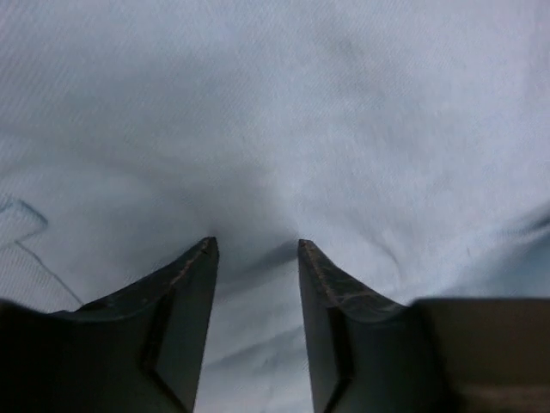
Prompt: Need depth of the surface at (259, 197) from the camera.
a: 140 millimetres
b: 65 millimetres
Response: a

Prompt: What's the z-distance of the surface at (417, 163) from the camera?
a: 317 millimetres
b: 684 millimetres
c: 146 millimetres
d: 1478 millimetres
Response: c

Prompt: If I'm looking through this camera, how far away is the surface at (205, 31)?
a: 114 millimetres
b: 163 millimetres
Response: a

Prompt: If I'm looking through this camera, how far away is the surface at (190, 310)?
a: 151 millimetres
b: 107 millimetres
c: 213 millimetres
Response: b

Prompt: what is distance of the surface at (218, 90) to the camera
a: 236 millimetres
b: 123 millimetres
c: 64 millimetres
Response: b

Prompt: Can you tell how far the surface at (302, 195) is from the camera?
a: 77 millimetres
b: 488 millimetres
c: 263 millimetres
d: 142 millimetres
Response: d

